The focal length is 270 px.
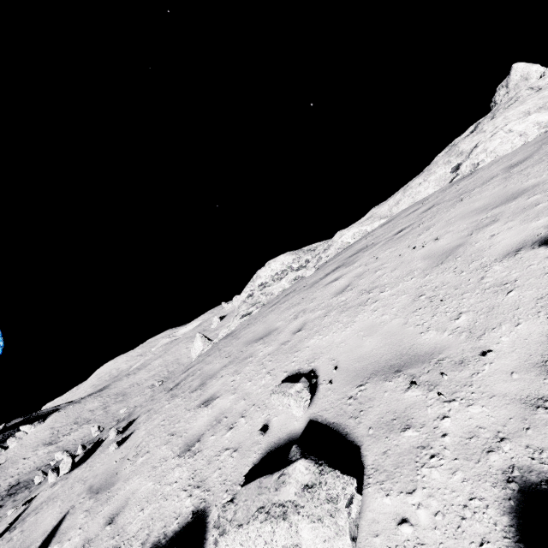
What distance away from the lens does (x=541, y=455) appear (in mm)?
1765

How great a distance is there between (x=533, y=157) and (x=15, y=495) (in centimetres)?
5431

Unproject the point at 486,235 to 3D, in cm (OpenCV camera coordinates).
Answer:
(345, -63, 445)

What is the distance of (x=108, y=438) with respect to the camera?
7941mm

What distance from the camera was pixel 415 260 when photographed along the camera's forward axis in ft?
17.2

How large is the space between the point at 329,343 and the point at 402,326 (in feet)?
4.14

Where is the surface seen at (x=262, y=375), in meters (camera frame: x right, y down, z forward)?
(-0.21, 1.88, 5.07)

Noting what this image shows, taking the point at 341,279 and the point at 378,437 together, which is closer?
the point at 378,437

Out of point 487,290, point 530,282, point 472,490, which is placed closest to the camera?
point 472,490

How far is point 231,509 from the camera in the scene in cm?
244

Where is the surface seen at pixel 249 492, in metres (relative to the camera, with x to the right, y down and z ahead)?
(-0.22, 1.97, 2.46)

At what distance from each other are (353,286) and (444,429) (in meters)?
3.97

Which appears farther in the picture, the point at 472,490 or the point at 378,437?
the point at 378,437

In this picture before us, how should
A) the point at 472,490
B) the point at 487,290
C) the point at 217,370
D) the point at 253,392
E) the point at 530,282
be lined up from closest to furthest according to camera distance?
the point at 472,490
the point at 530,282
the point at 487,290
the point at 253,392
the point at 217,370

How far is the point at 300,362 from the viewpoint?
4.61m

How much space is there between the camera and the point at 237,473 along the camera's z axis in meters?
3.29

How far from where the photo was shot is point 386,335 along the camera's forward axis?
12.6 feet

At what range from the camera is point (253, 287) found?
15.1 meters

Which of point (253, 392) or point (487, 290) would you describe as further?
point (253, 392)

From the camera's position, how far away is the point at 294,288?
10344 millimetres

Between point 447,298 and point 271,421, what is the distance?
2.90 metres

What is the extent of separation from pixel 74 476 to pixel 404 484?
820cm

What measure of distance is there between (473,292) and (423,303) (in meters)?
0.63
